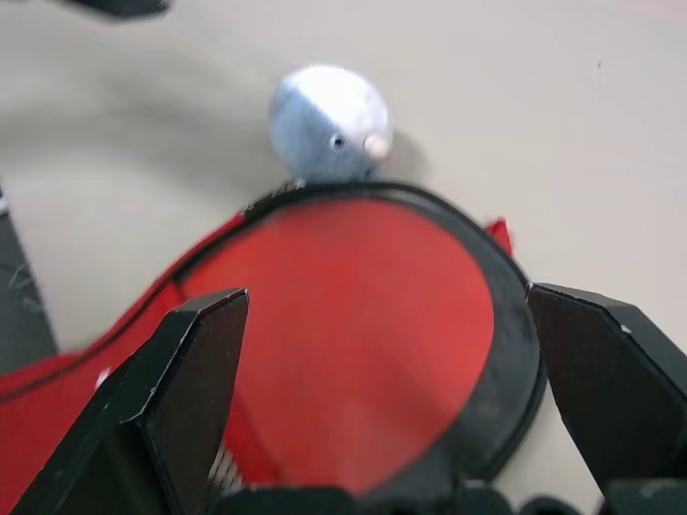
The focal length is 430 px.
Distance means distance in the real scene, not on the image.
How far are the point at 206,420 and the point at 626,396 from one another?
0.233 ft

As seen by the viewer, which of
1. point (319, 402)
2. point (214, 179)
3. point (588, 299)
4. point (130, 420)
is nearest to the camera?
point (130, 420)

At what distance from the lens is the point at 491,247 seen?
0.743 ft

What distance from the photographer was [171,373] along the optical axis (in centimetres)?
6.4

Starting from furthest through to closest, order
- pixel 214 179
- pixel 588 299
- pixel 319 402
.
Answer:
pixel 214 179
pixel 319 402
pixel 588 299

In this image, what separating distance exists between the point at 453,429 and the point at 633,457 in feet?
0.399

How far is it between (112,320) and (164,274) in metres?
0.035

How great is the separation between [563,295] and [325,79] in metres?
0.196

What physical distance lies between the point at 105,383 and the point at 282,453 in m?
0.135

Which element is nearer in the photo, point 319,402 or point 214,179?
point 319,402

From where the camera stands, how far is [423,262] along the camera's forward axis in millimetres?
224

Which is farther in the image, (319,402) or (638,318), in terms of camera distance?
(319,402)

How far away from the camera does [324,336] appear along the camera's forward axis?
205mm

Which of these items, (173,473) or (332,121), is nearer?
(173,473)

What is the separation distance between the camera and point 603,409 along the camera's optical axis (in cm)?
7.4

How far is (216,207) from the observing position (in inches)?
10.18

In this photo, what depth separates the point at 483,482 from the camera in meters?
0.171

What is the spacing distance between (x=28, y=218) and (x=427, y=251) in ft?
0.787

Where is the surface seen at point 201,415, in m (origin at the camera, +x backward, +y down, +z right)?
(-0.073, 0.027, -0.024)

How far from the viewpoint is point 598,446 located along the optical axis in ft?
0.245

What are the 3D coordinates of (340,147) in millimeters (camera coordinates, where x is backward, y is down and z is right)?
(-238, -61, 1)

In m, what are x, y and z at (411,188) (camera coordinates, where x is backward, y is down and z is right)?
(-0.248, -0.040, 0.043)

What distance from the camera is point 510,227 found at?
0.783 ft
